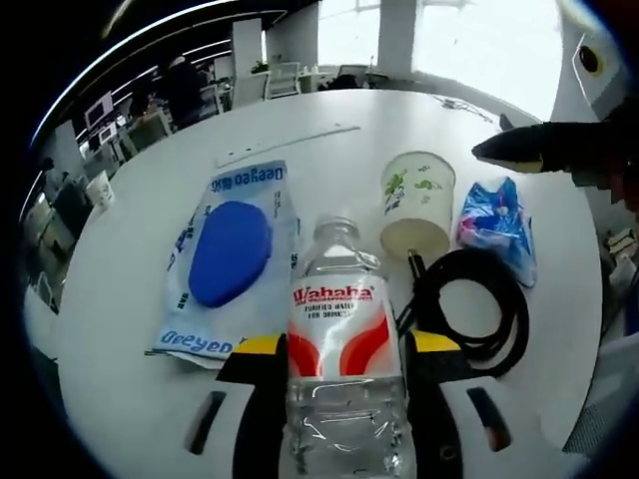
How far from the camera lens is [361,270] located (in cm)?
10.4

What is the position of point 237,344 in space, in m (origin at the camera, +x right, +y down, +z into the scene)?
(-0.068, 0.066, 0.118)

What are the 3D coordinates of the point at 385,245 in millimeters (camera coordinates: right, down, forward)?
(36, 0, 159)

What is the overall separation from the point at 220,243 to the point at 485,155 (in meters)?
0.212

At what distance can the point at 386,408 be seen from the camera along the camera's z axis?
62mm

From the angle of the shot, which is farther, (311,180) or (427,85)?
(427,85)

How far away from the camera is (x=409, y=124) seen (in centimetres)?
44.2

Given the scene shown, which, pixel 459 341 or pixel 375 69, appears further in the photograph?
pixel 375 69

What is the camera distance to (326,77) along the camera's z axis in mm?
2354

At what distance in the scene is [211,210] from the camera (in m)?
0.196

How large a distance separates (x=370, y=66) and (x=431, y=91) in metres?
1.171

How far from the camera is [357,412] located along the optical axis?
61mm

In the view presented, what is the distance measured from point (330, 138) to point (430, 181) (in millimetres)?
266

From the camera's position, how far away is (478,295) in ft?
0.479

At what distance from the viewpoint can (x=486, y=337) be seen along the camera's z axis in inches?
4.49

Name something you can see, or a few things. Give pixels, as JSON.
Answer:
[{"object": "Wahaha water bottle", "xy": [343, 349]}, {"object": "white worktop", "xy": [129, 299]}]

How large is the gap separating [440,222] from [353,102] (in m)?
0.666

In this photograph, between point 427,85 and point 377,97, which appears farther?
point 427,85
